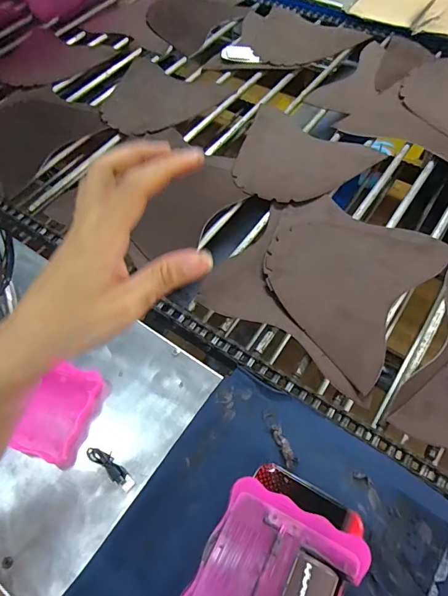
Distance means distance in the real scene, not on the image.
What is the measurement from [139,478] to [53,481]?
9.8 centimetres

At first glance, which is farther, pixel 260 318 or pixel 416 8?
pixel 416 8

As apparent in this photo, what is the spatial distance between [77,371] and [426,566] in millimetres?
419

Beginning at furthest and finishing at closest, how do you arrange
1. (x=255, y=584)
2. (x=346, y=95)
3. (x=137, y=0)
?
(x=137, y=0), (x=346, y=95), (x=255, y=584)

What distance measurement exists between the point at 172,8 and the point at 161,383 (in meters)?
0.96

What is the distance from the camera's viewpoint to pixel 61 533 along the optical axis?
16.37 inches

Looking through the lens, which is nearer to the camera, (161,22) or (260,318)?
(260,318)

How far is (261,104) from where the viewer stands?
804mm

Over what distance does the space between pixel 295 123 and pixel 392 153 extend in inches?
7.22

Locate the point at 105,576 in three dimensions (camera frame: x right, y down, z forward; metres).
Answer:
(-0.116, 0.272, 0.394)

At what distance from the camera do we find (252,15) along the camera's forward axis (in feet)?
3.18

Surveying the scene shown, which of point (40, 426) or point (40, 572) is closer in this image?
point (40, 572)

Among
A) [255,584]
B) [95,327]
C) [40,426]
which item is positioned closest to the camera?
[95,327]

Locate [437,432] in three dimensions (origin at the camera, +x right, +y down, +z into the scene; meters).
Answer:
(0.247, 0.156, 0.466)

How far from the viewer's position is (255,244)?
2.013 ft

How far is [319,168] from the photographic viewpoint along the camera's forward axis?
2.279 feet

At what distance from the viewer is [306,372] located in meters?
0.51

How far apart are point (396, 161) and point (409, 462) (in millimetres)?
496

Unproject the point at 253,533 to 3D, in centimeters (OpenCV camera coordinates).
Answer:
(2.1, 17.2, 29.5)

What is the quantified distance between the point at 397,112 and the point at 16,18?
996 millimetres

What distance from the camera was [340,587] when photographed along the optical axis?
11.18 inches

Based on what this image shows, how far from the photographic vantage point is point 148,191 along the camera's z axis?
0.726ft

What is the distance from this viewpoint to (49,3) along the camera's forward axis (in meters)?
0.97
